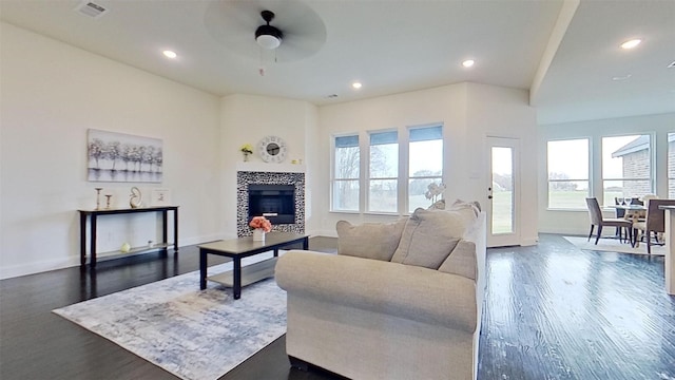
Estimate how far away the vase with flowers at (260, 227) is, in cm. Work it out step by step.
Endpoints: (262, 216), (262, 242)
Real size ≈ 30.3 cm
Apparent size = 242 - 216 = 26 px
Focal length ≈ 310 px
Depth = focal length · real size / apparent size = 310 · 30.3 / 26 = 361.3 cm
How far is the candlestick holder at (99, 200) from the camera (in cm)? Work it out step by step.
Endpoints: (98, 187), (98, 210)
Real size ≈ 32.4 cm
Apparent size = 210 - 187 = 23 px
Depth = focal length · real size / apparent size = 310 · 32.4 / 23 = 436.7 cm
